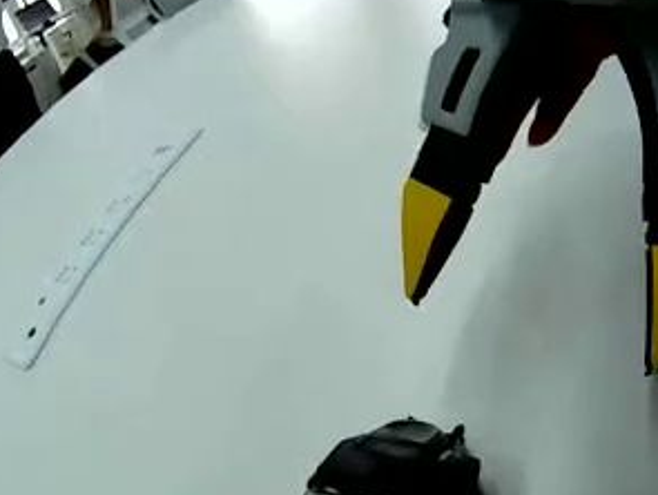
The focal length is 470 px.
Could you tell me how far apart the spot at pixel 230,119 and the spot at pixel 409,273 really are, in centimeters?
roughly 36.8 cm
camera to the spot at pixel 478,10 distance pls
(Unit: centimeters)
roughly 15.9 cm
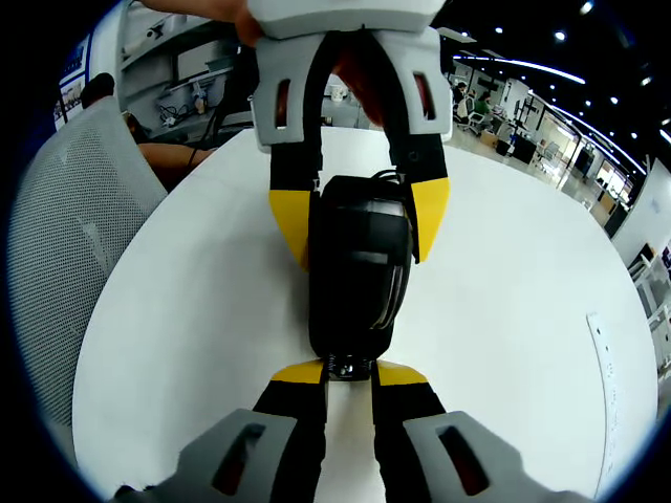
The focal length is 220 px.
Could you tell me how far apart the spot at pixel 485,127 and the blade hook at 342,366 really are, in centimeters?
roughly 557.6 cm
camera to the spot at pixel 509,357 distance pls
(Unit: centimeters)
roughly 12.7 cm
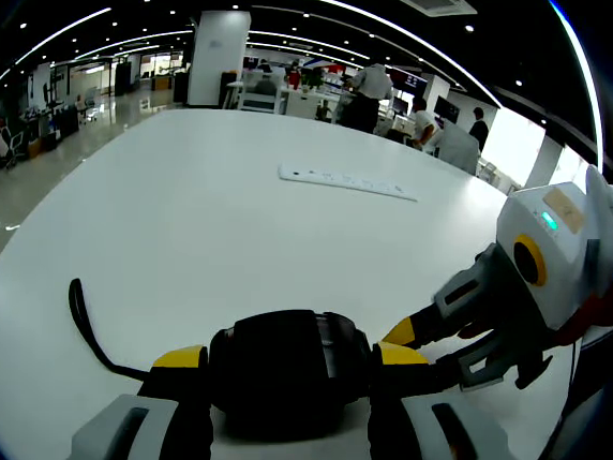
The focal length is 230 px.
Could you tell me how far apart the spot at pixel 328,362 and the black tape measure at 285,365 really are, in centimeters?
roughly 1.6 cm
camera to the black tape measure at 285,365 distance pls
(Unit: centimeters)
roughly 7.2 cm
